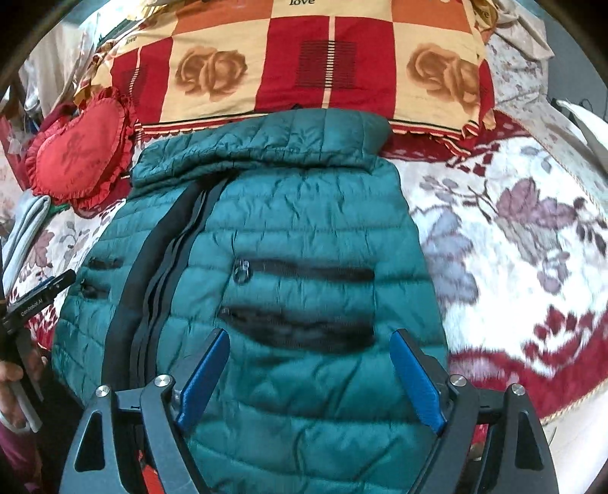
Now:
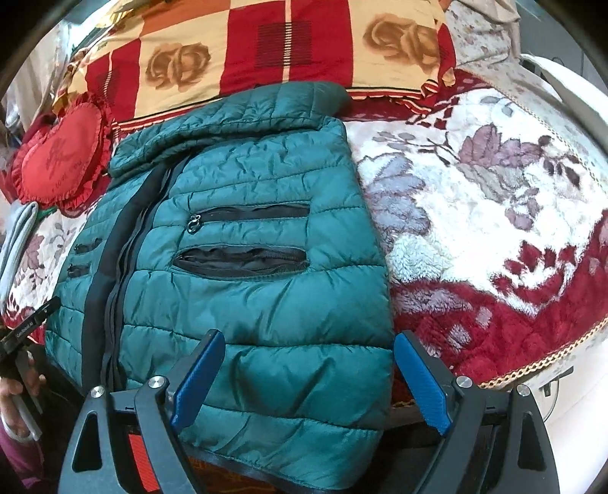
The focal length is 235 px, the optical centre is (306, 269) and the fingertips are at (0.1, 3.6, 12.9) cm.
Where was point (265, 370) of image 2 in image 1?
[333, 445]
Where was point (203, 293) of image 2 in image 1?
[261, 362]
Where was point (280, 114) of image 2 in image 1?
[331, 149]
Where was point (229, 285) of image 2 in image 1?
[292, 357]
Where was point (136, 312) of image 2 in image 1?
[173, 365]
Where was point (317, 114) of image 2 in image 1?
[369, 154]
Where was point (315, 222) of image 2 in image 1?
[382, 293]
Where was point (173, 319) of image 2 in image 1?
[223, 382]
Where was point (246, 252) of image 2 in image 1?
[311, 323]
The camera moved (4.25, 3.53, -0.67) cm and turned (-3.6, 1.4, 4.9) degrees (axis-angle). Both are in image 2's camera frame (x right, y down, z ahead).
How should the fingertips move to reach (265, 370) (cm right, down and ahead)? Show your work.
Match in image 1: (333, 445)
Lens distortion: too large to triangulate
Depth by eye ≈ 11.8 cm
Right of the camera ≈ -2.2 cm
Down from the camera ≈ 5.5 cm
Offset = (right, down, depth) − fingertips = (-2.2, 5.5, 11.8) − (0.1, 3.6, 12.9) = (-2.3, 1.9, -1.1) cm
Would closing now pinch that exact spot? maybe
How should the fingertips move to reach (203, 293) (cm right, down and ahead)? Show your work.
Match in image 1: (261, 362)
Lens distortion: too large to triangulate
Depth by eye ≈ 14.9 cm
Right of the camera ≈ -7.1 cm
Down from the camera ≈ 1.7 cm
Offset = (right, down, depth) − fingertips = (-7.1, 1.7, 14.9) − (0.1, 3.6, 12.9) = (-7.2, -1.9, 2.0) cm
Would closing now pinch that exact spot? no
